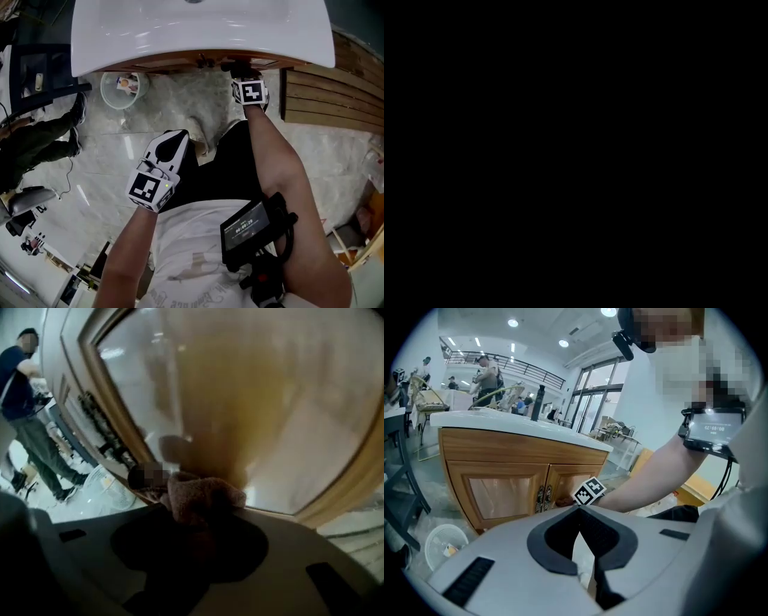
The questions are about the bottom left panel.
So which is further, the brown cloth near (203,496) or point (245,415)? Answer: The brown cloth near (203,496)
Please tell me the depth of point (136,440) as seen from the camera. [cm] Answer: 9.6 centimetres
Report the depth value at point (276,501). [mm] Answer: 85 millimetres
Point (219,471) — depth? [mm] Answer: 86 millimetres
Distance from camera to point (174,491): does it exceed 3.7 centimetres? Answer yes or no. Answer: Yes
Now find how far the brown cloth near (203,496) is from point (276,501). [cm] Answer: 7.5 centimetres
